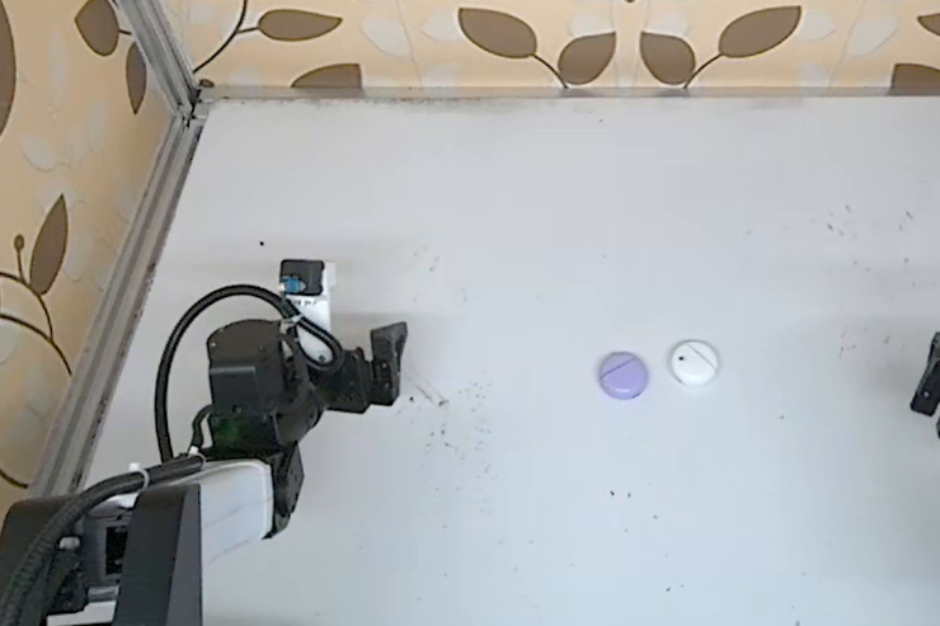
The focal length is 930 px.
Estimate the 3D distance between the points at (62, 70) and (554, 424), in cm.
63.9
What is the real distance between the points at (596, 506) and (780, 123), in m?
0.56
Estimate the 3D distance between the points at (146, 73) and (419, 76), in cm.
34.9
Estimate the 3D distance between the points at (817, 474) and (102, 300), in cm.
81.8
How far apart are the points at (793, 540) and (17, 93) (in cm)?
86.3
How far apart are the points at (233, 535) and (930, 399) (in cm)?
54.5
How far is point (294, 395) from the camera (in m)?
0.76
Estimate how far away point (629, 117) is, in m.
1.22
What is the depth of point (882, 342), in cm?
99.4
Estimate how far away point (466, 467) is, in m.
0.92
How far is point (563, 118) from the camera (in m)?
1.22
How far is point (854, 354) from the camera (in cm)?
98.9
